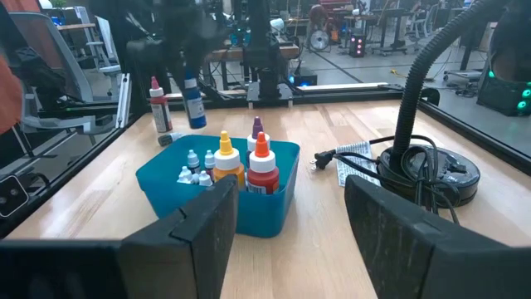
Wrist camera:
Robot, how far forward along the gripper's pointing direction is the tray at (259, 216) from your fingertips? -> Around 5.7 inches.
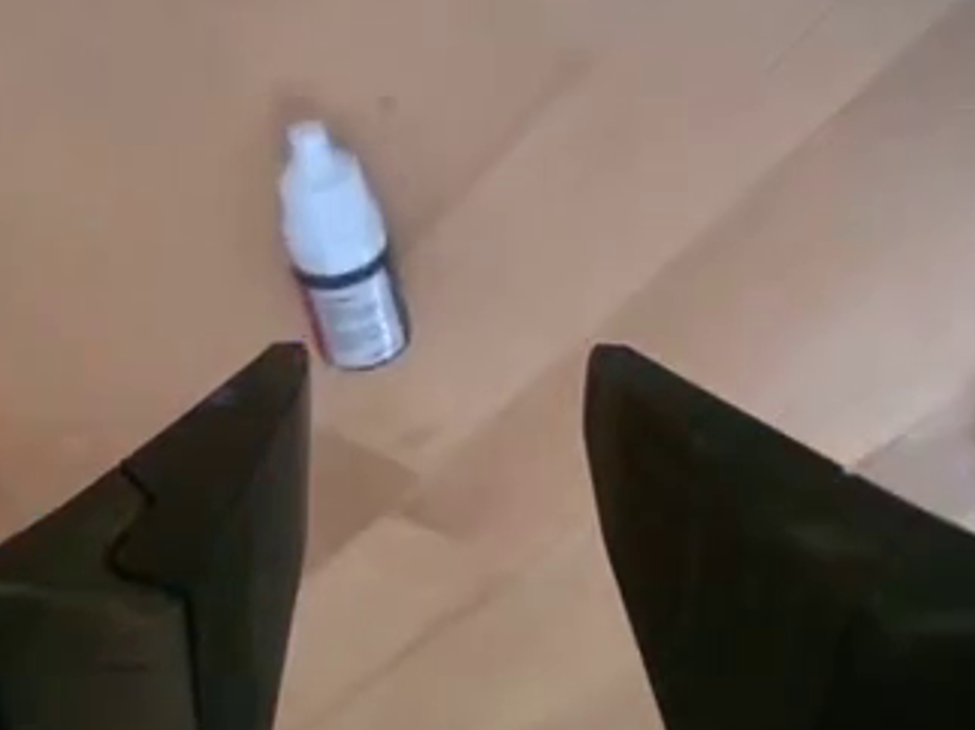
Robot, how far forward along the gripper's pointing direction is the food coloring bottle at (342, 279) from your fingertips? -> Around 2.5 inches.
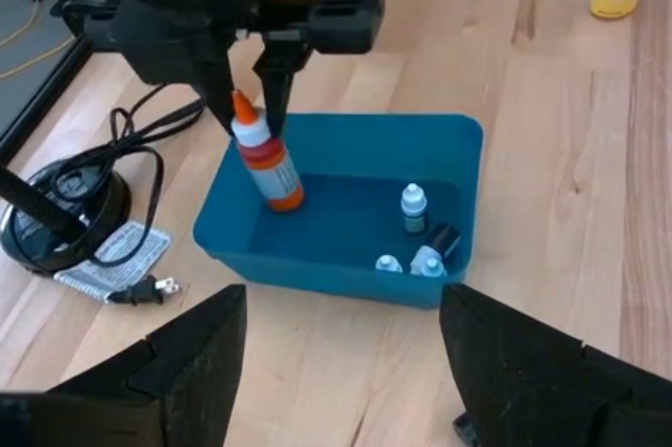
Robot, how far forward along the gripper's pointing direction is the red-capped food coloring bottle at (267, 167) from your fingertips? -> Around 9.7 inches.
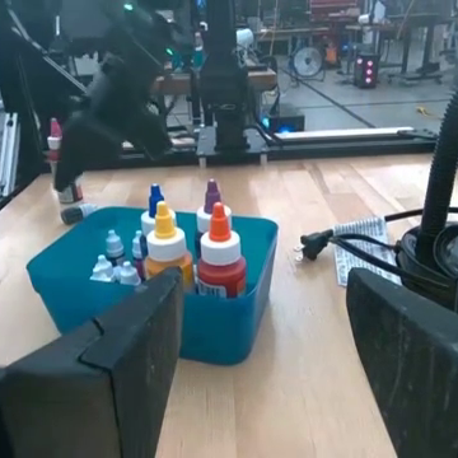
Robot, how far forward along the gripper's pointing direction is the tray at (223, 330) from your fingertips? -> Around 5.7 inches.
